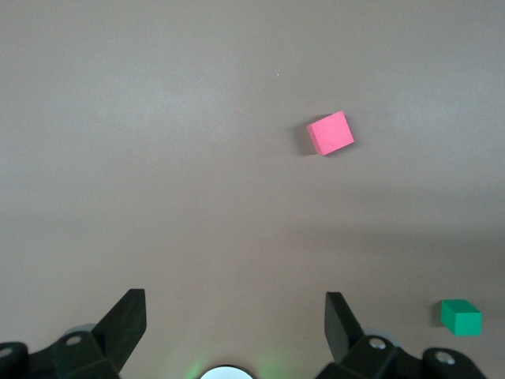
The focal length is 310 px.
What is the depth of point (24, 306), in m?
0.69
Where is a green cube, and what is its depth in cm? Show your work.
Position in the image: (460, 317)
Edge pixels: (460, 299), (460, 335)
Apparent size = 335 - 299 = 36 px
Actual size ~ 7.2 cm
Depth = focal length * actual size / apparent size = 310 * 7.2 / 36 = 62.0 cm
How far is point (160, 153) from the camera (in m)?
0.61
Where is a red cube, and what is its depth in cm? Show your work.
Position in the image: (330, 132)
Edge pixels: (323, 117), (337, 150)
Apparent size = sqrt((337 - 323)**2 + (150 - 117)**2) = 36 px
Actual size ~ 6.2 cm
Depth = focal length * actual size / apparent size = 310 * 6.2 / 36 = 53.4 cm
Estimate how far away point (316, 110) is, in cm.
58.7
